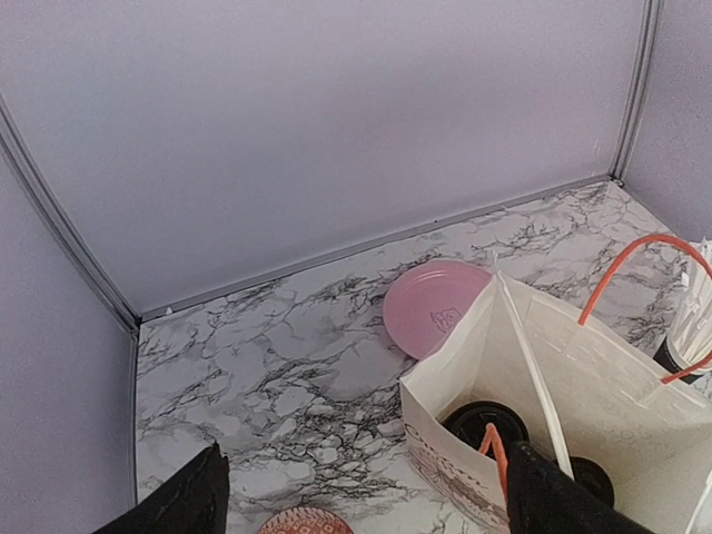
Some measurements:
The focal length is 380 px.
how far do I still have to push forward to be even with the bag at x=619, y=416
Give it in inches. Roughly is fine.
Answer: 4 inches
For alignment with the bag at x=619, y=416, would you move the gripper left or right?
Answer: right
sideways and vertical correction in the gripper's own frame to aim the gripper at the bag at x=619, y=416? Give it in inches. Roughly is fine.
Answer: right 8 inches and down 5 inches
